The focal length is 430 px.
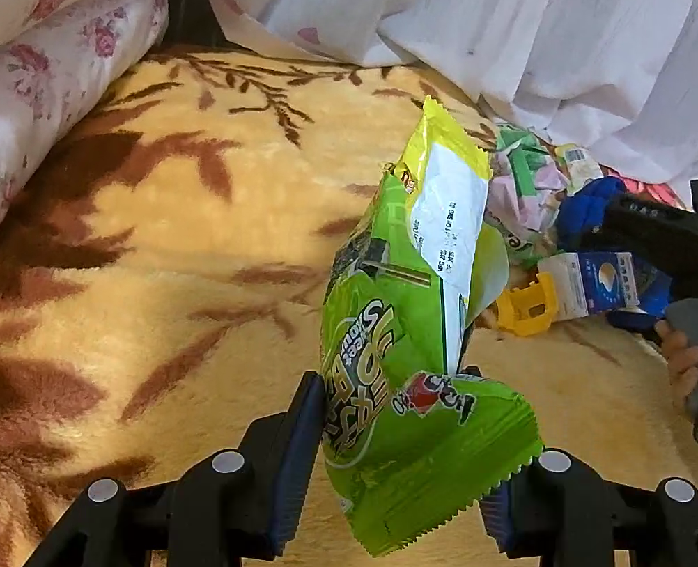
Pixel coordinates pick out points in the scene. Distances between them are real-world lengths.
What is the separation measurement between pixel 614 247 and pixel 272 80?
0.425 meters

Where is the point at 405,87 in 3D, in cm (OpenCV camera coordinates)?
(7.6, -28.2, 56.9)

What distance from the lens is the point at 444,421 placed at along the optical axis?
0.077 metres

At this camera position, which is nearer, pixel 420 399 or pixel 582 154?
pixel 420 399

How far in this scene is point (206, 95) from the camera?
40.1 centimetres

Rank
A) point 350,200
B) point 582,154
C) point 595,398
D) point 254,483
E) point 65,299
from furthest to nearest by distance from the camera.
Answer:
point 582,154 → point 350,200 → point 595,398 → point 65,299 → point 254,483

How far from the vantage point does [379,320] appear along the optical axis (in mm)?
108

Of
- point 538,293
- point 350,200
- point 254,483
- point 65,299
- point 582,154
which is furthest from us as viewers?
point 582,154

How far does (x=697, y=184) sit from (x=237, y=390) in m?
0.346

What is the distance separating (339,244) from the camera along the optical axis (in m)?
0.302

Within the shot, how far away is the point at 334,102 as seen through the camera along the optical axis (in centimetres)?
48.2

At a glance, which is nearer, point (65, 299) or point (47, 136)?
point (65, 299)

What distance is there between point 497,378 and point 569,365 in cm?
6.6

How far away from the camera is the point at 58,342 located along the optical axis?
17.3 cm

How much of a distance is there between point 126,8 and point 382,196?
1.318 ft

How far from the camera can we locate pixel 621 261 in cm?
32.7

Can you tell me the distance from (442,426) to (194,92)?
1.405ft

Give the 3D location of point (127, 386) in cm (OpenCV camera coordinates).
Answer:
(-10.1, 4.6, 17.1)

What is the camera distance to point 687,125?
0.568 metres

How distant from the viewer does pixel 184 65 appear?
0.442 metres

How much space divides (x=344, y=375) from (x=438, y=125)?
0.296 feet

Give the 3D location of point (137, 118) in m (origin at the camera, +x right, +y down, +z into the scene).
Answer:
(-0.198, -0.149, 0.340)

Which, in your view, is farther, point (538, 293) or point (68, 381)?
point (538, 293)
